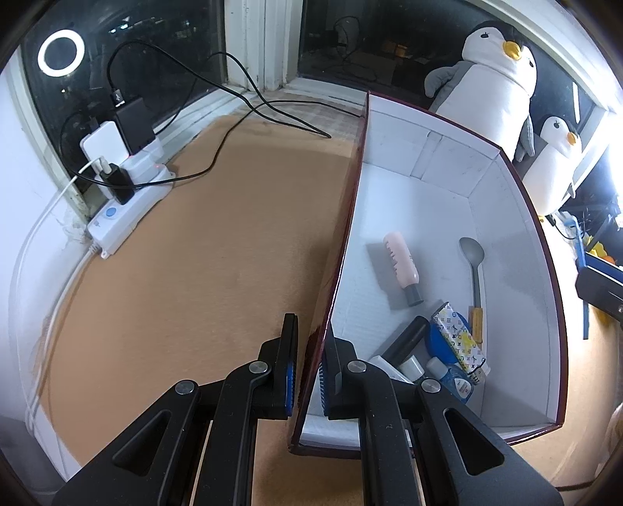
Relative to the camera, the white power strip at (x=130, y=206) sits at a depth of 0.207 m.
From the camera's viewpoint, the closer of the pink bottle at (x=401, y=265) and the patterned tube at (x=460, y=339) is the patterned tube.
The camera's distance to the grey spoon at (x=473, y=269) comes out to 0.226 m.
